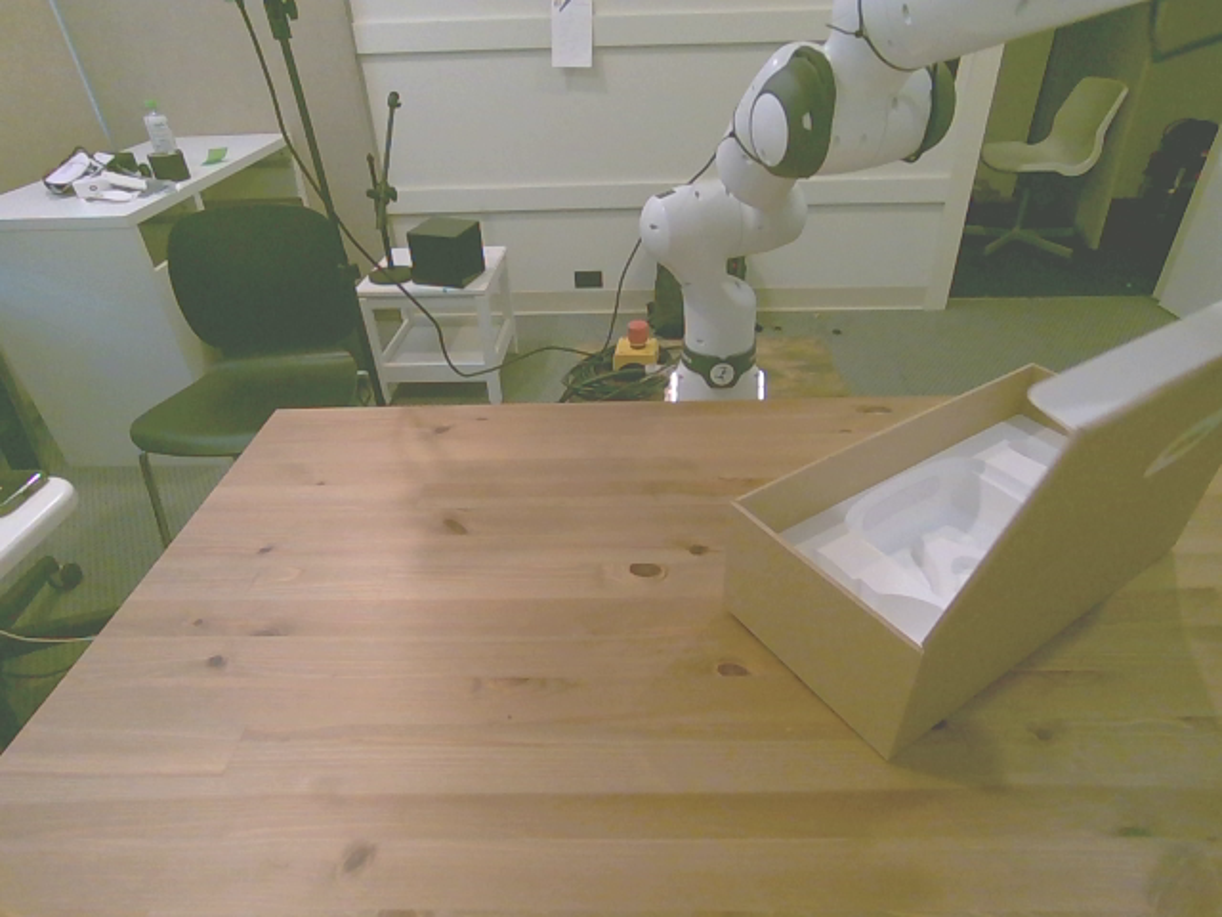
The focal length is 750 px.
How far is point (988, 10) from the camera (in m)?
0.578
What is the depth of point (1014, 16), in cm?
57.8
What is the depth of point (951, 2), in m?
0.584
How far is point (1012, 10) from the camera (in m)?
0.575
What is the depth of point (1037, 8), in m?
0.573
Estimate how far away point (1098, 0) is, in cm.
56.5
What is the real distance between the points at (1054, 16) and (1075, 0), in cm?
1.5
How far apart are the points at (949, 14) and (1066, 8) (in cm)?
8.3
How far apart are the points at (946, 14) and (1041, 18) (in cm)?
7.0
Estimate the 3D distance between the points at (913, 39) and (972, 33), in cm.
5.2
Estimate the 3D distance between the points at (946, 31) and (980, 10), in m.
0.031
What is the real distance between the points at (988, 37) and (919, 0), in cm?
6.2
